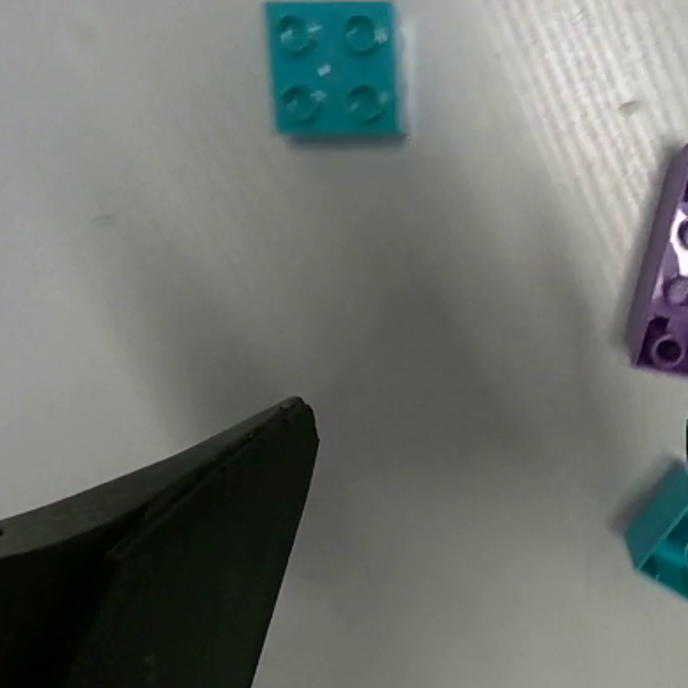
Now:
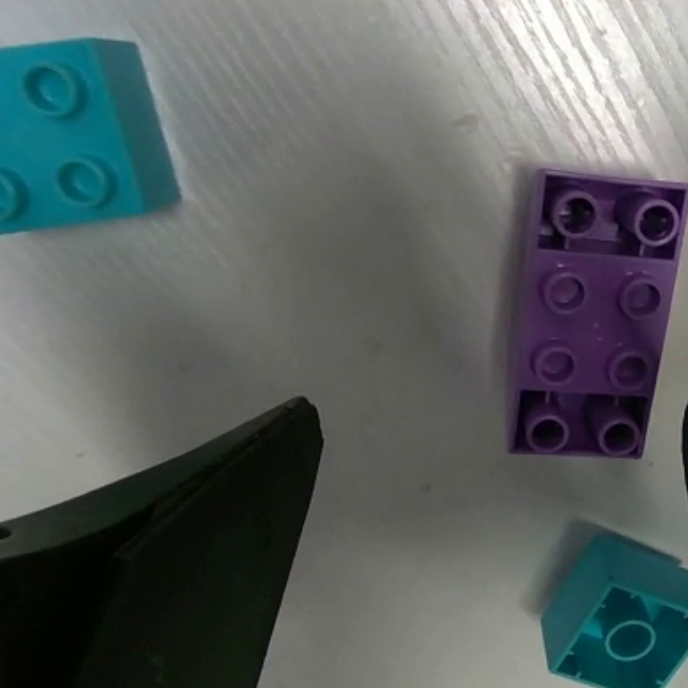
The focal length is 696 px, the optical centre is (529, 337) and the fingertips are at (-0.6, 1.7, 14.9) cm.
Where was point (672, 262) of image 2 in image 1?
out of view
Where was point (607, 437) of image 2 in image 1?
out of view
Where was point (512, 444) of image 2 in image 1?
[636, 358]
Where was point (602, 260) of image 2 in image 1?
out of view
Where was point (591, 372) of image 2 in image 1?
out of view
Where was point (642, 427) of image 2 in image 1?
out of view
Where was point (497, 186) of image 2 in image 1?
[648, 156]
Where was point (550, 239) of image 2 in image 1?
out of view
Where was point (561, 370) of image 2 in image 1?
[685, 300]
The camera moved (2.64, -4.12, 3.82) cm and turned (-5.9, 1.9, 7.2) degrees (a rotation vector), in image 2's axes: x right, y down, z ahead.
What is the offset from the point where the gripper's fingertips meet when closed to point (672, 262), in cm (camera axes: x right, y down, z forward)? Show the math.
Match in image 1: out of view, so can't triangulate
Depth ≈ 14.3 cm
Right of the camera = (x - centre x) × depth / focal length = (672 - 529) × 14.3 / 696 = 2.9 cm
Down from the camera = (y - centre y) × depth / focal length = (262 - 337) × 14.3 / 696 = -1.5 cm
Offset = (right, down, depth) - fingertips = (2.9, -1.5, 14.3) - (-0.6, 1.7, 14.9) = (3.5, -3.2, -0.6) cm
Between the fingers? no
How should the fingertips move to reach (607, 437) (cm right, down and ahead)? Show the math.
Match in image 1: out of view, so can't triangulate
Depth ≈ 15.8 cm
Right of the camera = (x - centre x) × depth / focal length = (607 - 529) × 15.8 / 696 = 1.8 cm
Down from the camera = (y - centre y) × depth / focal length = (437 - 337) × 15.8 / 696 = 2.3 cm
Offset = (right, down, depth) - fingertips = (1.8, 2.3, 15.8) - (-0.6, 1.7, 14.9) = (2.4, 0.6, 0.9) cm
Between the fingers? maybe
